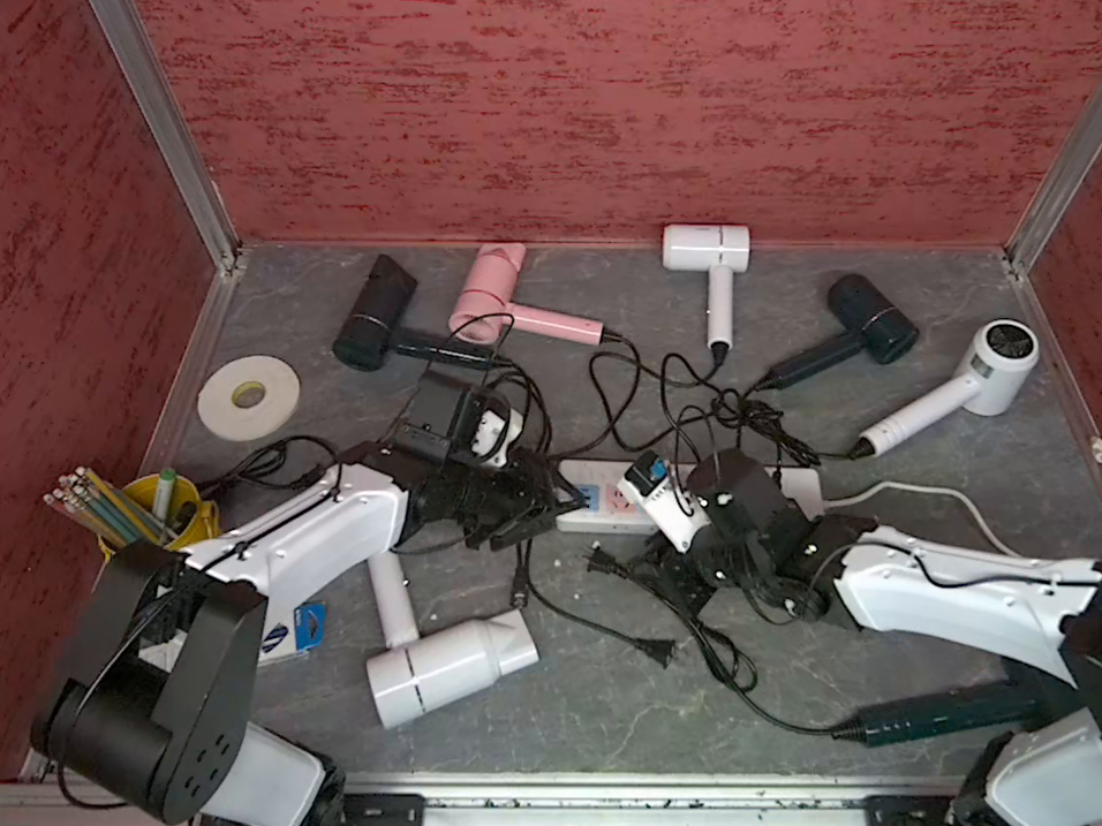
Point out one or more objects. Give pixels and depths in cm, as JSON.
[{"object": "white tape roll", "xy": [248, 398], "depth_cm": 105.8}, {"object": "black hair dryer", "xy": [369, 335], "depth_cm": 106.6}, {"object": "white hair dryer front", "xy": [417, 673], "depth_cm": 78.8}, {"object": "white square hair dryer", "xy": [721, 250], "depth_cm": 115.5}]
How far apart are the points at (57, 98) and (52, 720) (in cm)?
68.7
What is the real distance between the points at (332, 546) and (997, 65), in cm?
95.2
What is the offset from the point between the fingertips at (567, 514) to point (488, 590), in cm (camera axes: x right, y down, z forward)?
-8.7, 8.9, 3.0
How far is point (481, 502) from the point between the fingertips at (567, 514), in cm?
13.6
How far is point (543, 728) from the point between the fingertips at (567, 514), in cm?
20.6
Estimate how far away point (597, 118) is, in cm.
108.2
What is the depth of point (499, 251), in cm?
117.2
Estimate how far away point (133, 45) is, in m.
0.98
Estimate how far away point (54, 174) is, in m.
0.88
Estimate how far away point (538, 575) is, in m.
0.92
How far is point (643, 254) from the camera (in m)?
1.23
